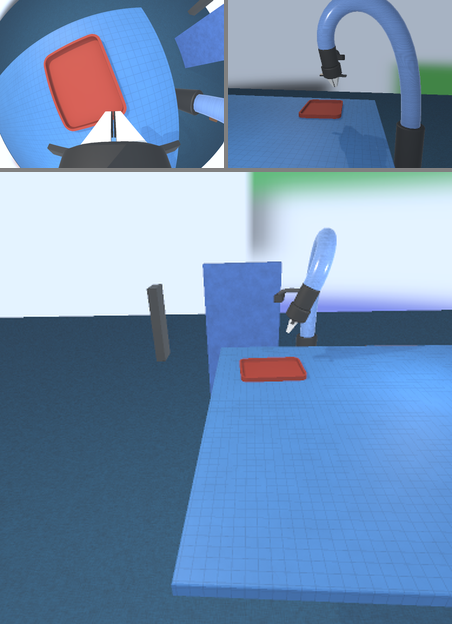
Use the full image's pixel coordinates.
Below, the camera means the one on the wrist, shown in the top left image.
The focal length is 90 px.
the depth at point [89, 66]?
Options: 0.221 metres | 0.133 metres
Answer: 0.221 metres
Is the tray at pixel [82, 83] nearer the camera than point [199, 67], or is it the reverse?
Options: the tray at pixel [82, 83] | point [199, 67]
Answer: the tray at pixel [82, 83]
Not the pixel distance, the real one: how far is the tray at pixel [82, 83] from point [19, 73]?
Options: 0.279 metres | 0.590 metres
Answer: 0.279 metres
